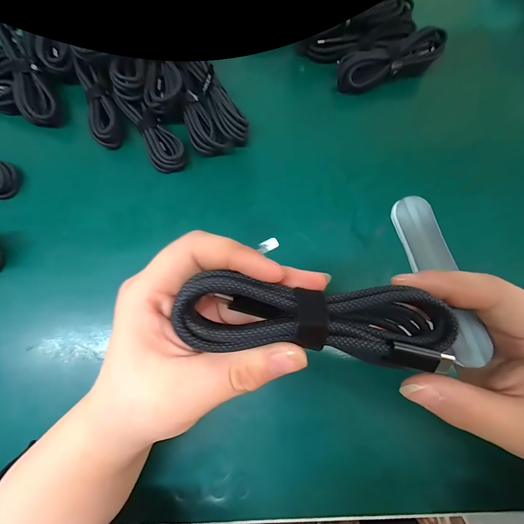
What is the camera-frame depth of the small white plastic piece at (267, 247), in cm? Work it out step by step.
Edge pixels: (257, 250), (277, 240)
Real size across the view ~ 2.1 cm
Size in pixels = sqrt((277 - 257)**2 + (250 - 240)**2) = 22 px
Focal length ~ 270 px
Depth = focal length * real size / size in pixels = 270 * 2.1 / 22 = 25.8 cm
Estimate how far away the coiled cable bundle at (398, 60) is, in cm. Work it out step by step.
Edge pixels: (337, 81), (446, 43)
Real size across the view ~ 12.2 cm
Size in pixels = sqrt((446 - 337)**2 + (81 - 43)**2) = 115 px
Depth = focal length * real size / size in pixels = 270 * 12.2 / 115 = 28.6 cm
